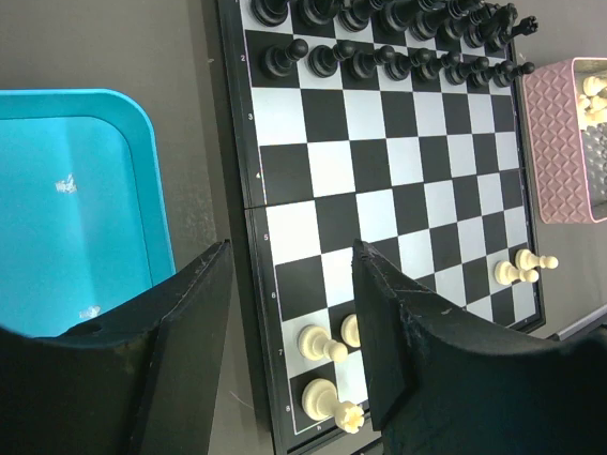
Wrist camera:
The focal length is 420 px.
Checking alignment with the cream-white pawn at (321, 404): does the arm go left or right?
right
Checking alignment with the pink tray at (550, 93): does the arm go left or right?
right
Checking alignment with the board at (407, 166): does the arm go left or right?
right
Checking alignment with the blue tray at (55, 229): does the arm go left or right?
left
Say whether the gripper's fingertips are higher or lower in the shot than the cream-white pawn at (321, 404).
higher
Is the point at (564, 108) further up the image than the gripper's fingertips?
yes
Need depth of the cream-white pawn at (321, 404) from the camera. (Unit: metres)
0.250
